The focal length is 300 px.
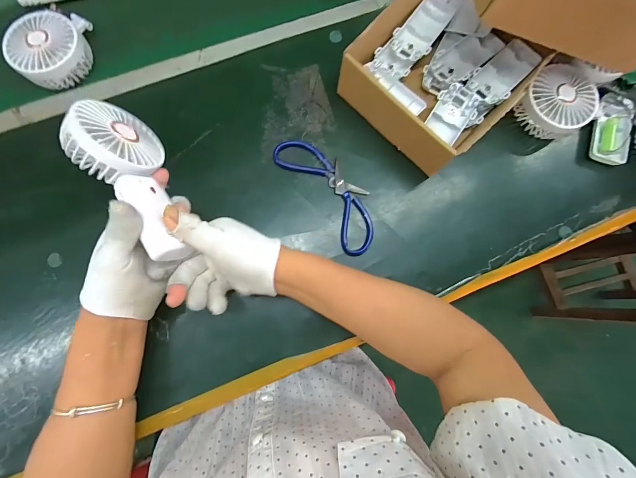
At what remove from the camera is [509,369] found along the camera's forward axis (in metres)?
0.29

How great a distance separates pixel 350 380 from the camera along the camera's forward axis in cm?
41.2

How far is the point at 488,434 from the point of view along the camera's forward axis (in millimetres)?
208

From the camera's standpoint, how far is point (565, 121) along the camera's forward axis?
366 mm

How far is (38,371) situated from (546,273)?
4.076ft

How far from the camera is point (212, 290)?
1.048 ft

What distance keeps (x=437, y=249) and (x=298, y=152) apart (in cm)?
21.7

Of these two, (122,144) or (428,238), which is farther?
(428,238)

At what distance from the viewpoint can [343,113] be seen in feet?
1.31

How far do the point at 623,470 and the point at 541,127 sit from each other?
0.37 meters

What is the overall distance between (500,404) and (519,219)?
27.2 cm

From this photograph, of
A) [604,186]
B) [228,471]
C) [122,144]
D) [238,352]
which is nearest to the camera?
[228,471]

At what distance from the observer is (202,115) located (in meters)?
0.39

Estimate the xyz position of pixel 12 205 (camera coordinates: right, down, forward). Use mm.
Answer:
(-374, -40, 367)

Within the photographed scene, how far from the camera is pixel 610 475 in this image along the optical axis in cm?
18.1

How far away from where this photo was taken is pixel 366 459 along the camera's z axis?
0.730ft

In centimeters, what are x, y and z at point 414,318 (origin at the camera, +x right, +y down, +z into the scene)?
(10.2, 8.3, 31.6)

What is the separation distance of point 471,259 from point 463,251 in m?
0.01

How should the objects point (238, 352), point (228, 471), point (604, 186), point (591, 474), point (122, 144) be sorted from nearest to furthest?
point (591, 474) < point (228, 471) < point (122, 144) < point (238, 352) < point (604, 186)

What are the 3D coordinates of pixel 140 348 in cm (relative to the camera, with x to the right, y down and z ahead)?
(-18.9, 11.6, 31.9)

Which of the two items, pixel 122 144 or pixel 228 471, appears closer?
pixel 228 471
